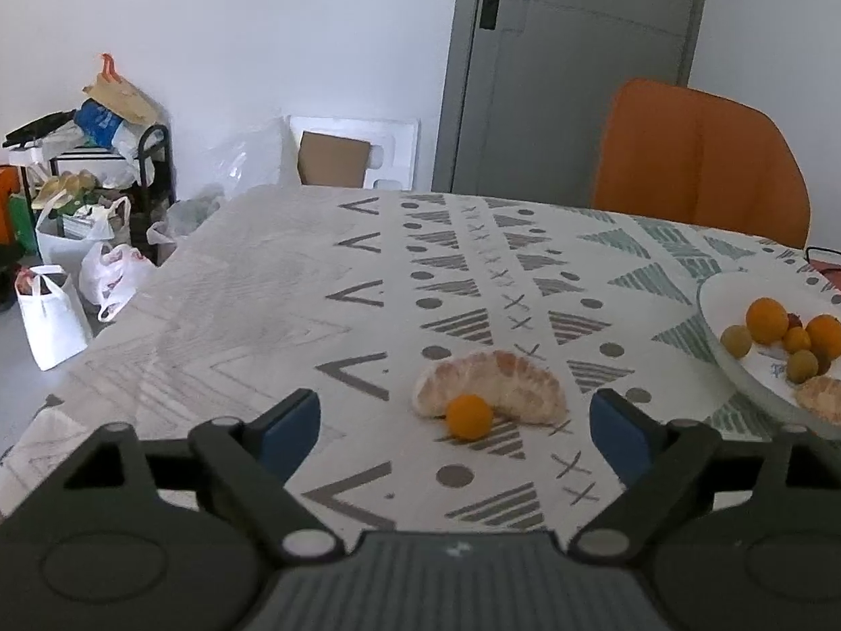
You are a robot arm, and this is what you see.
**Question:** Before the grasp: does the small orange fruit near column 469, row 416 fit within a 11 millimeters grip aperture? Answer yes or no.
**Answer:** No.

